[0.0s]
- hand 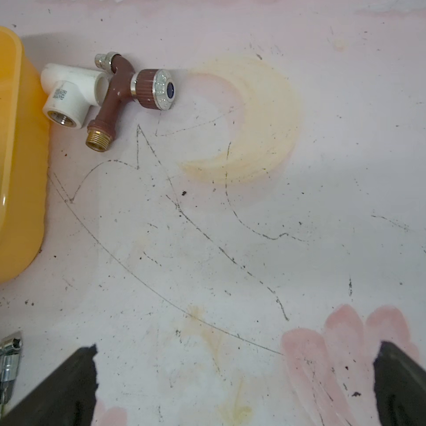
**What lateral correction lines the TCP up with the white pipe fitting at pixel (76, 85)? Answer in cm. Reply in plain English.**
The arm's lateral step to align the jaws with the white pipe fitting at pixel (76, 85) is 16.2 centimeters left.

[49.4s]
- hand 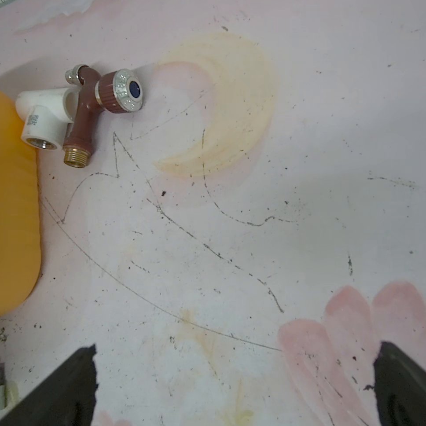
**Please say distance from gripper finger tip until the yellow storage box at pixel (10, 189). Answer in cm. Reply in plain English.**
Measured at the fingertips, my distance to the yellow storage box at pixel (10, 189) is 27.7 centimeters.

